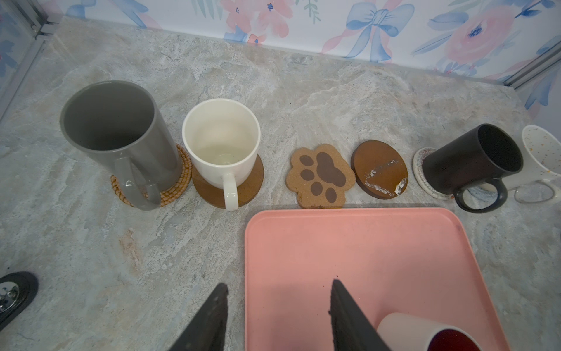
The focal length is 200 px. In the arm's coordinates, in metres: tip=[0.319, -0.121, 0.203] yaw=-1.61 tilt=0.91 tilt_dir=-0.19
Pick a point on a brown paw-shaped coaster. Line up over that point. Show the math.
Brown paw-shaped coaster: pixel (321, 176)
Spot straight below the gripper: (251, 280)
Gap right in the picture ≈ 0.109 m
Gap up in the picture ≈ 0.144 m
Picture right, in the arm's axes = (cos(yaw), sin(yaw)) = (cos(-1.61), sin(-1.61)) = (-0.039, -0.999)
Picture up, in the arm's axes = (-sin(yaw), cos(yaw)) = (0.999, -0.039)
Move = gap right × picture right + gap up × picture up = 0.109 × (-0.039, -0.999) + 0.144 × (0.999, -0.039) = (0.140, -0.115) m
New position = tip + move = (0.319, -0.121) + (0.140, -0.115) = (0.459, -0.236) m
Length of the move = √(0.140² + (-0.115)²) = 0.181 m
Lined up before the move (within 0.02 m)? 0.181 ≥ 0.02, so no
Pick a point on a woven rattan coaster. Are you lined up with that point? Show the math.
Woven rattan coaster: pixel (182, 179)
Spot straight below the gripper: (251, 280)
Gap right in the picture ≈ -0.107 m
Gap up in the picture ≈ 0.125 m
Picture right, in the arm's axes = (cos(yaw), sin(yaw)) = (cos(-1.61), sin(-1.61)) = (-0.039, -0.999)
Picture up, in the arm's axes = (-sin(yaw), cos(yaw)) = (0.999, -0.039)
Move = gap right × picture right + gap up × picture up = -0.107 × (-0.039, -0.999) + 0.125 × (0.999, -0.039) = (0.129, 0.102) m
New position = tip + move = (0.319, -0.121) + (0.129, 0.102) = (0.448, -0.019) m
Length of the move = √(0.129² + 0.102²) = 0.164 m
Lined up (within 0.02 m)? 0.164 ≥ 0.02, so no
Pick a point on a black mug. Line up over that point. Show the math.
Black mug: pixel (473, 158)
Spot straight below the gripper: (251, 280)
Gap right in the picture ≈ 0.331 m
Gap up in the picture ≈ 0.158 m
Picture right, in the arm's axes = (cos(yaw), sin(yaw)) = (cos(-1.61), sin(-1.61)) = (-0.039, -0.999)
Picture up, in the arm's axes = (-sin(yaw), cos(yaw)) = (0.999, -0.039)
Move = gap right × picture right + gap up × picture up = 0.331 × (-0.039, -0.999) + 0.158 × (0.999, -0.039) = (0.145, -0.337) m
New position = tip + move = (0.319, -0.121) + (0.145, -0.337) = (0.464, -0.458) m
Length of the move = √(0.145² + (-0.337)²) = 0.367 m
Lined up before the move (within 0.02 m)? 0.367 ≥ 0.02, so no
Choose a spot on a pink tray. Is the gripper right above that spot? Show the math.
Pink tray: pixel (364, 258)
Spot straight below the gripper: (251, 280)
Gap right in the picture ≈ 0.167 m
Gap up in the picture ≈ 0.026 m
Picture right, in the arm's axes = (cos(yaw), sin(yaw)) = (cos(-1.61), sin(-1.61)) = (-0.039, -0.999)
Picture up, in the arm's axes = (-sin(yaw), cos(yaw)) = (0.999, -0.039)
Move = gap right × picture right + gap up × picture up = 0.167 × (-0.039, -0.999) + 0.026 × (0.999, -0.039) = (0.019, -0.168) m
New position = tip + move = (0.319, -0.121) + (0.019, -0.168) = (0.338, -0.289) m
Length of the move = √(0.019² + (-0.168)²) = 0.169 m
Lined up (within 0.02 m)? 0.169 ≥ 0.02, so no
